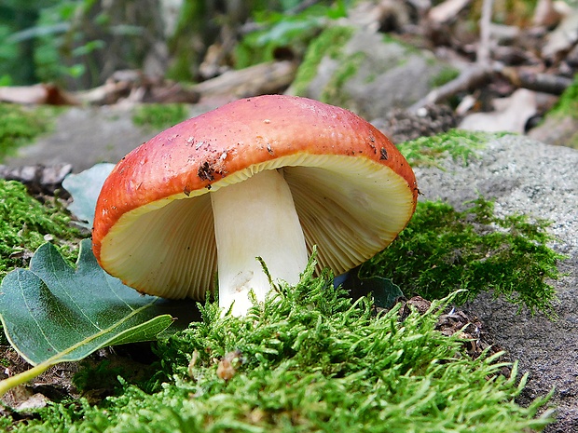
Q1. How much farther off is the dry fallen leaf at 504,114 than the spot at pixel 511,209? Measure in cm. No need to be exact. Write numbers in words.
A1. nineteen centimetres

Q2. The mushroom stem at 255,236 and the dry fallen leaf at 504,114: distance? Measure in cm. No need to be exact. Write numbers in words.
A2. twenty-eight centimetres

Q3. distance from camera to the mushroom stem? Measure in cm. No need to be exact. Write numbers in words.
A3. twenty-five centimetres

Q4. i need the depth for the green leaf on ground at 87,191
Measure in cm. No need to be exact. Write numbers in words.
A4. thirty-one centimetres

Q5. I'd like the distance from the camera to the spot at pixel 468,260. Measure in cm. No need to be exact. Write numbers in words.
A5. twenty-eight centimetres

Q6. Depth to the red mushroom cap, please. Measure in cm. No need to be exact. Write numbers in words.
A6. twenty-two centimetres

